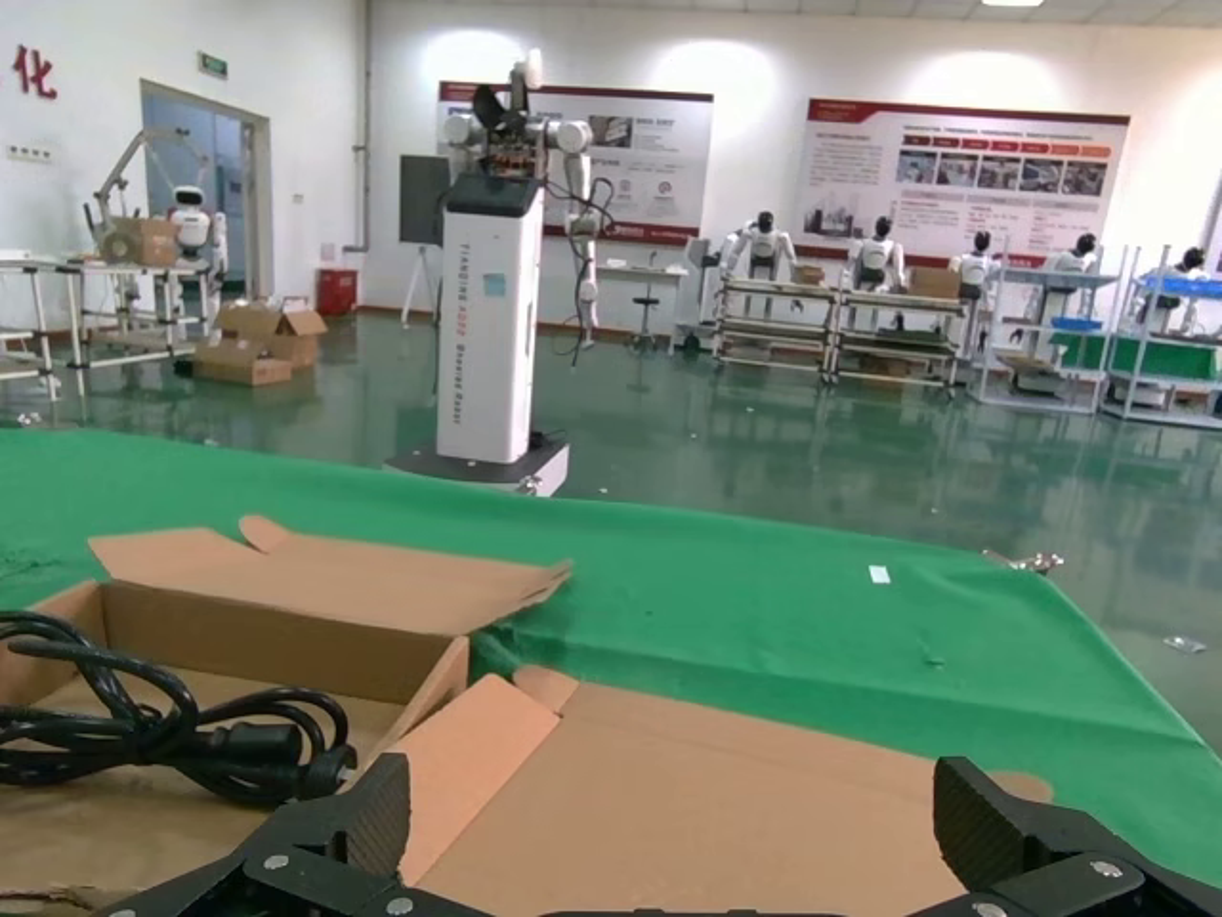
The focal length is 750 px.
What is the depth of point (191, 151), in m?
5.384
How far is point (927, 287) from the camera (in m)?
5.783
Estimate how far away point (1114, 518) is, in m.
3.447
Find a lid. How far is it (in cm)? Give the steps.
Location: (308, 574)
Endpoints: (98, 538), (532, 603)
Size in the image = sqrt((532 - 98)**2 + (603 - 538)**2) = 439 px
True size ~ 32.8 cm
Distance = focal length * true size / size in the image = 750 * 32.8 / 439 = 56.0 cm
